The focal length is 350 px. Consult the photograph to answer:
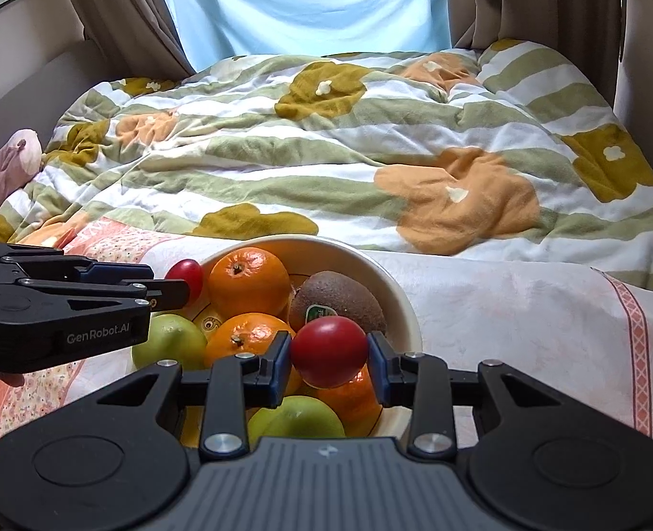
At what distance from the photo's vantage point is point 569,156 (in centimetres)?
54.5

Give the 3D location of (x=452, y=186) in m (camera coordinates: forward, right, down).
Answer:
(0.570, 0.215, -0.134)

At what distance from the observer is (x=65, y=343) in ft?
0.32

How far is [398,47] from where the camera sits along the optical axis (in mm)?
1150

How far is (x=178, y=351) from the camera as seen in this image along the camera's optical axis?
20.4 cm

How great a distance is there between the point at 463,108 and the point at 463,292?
1.825ft

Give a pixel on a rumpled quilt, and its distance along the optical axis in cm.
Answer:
(369, 152), 67.1 cm

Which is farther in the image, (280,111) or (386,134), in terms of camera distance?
(280,111)

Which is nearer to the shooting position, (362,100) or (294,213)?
(294,213)

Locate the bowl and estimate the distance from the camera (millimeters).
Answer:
[410,312], 207 millimeters

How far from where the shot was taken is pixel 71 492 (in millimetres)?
36

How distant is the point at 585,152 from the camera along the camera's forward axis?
1.828 feet

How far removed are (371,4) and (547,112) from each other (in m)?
0.80

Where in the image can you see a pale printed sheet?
(513,306)

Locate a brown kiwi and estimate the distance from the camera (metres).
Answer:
[335,298], 0.210 metres

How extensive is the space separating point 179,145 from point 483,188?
30.08 inches

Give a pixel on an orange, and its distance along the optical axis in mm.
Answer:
(249, 283), 231 mm

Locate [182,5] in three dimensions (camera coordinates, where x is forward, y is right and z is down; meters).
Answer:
(1.162, -0.636, -1.135)

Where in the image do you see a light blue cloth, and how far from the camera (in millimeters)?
[302,4], 1105 millimeters

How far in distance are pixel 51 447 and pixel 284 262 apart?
227 millimetres

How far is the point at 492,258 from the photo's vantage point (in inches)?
18.78

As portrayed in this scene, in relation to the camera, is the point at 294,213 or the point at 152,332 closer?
the point at 152,332

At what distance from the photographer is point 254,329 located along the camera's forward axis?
0.646ft
